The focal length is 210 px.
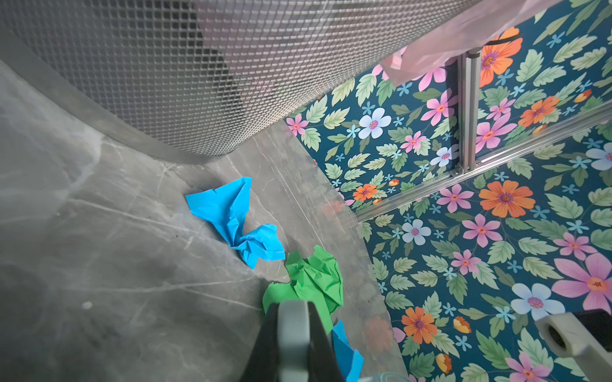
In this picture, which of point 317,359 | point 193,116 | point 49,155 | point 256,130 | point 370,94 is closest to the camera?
point 317,359

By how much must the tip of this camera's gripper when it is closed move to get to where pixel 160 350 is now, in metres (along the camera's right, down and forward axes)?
(-0.068, 0.025, 0.017)

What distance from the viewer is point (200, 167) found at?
0.629 ft

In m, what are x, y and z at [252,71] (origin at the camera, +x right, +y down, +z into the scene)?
(-0.024, -0.067, 0.124)

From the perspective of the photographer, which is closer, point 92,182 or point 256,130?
point 92,182

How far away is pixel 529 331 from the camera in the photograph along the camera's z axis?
50.8cm

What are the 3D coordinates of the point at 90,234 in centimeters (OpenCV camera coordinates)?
(-10.0, 1.9, 10.5)

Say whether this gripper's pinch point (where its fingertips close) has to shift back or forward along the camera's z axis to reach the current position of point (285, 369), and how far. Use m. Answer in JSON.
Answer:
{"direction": "back", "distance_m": 0.027}

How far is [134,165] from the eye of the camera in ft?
0.454

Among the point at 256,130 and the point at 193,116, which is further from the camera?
the point at 256,130

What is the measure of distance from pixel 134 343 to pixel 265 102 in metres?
0.145

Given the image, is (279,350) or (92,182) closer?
(279,350)

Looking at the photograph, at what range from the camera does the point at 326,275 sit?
0.786 feet

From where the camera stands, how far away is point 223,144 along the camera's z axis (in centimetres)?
17.8

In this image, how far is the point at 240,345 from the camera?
0.500ft

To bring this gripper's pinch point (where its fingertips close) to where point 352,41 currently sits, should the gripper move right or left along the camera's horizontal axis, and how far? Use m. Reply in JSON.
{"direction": "right", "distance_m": 0.033}

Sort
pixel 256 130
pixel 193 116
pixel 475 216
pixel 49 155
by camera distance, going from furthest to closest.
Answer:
pixel 475 216 → pixel 256 130 → pixel 193 116 → pixel 49 155

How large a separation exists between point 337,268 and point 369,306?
0.984 ft

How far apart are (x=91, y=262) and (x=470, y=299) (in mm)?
800

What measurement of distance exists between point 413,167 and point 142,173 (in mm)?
760

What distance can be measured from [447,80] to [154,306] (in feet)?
2.171

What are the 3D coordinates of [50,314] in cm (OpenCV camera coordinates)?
(-9.6, 4.5, 8.4)

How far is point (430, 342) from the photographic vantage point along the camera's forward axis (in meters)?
0.594

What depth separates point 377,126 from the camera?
580mm

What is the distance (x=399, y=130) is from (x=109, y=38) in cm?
63.2

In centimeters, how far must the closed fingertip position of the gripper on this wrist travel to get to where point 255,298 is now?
10.2

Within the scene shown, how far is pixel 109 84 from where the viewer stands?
11.2cm
